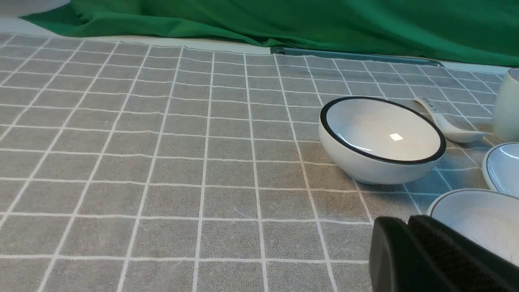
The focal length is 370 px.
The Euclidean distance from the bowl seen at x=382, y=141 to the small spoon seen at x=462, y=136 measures 12 cm.
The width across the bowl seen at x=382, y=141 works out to 11 cm.
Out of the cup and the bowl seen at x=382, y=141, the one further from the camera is the cup.
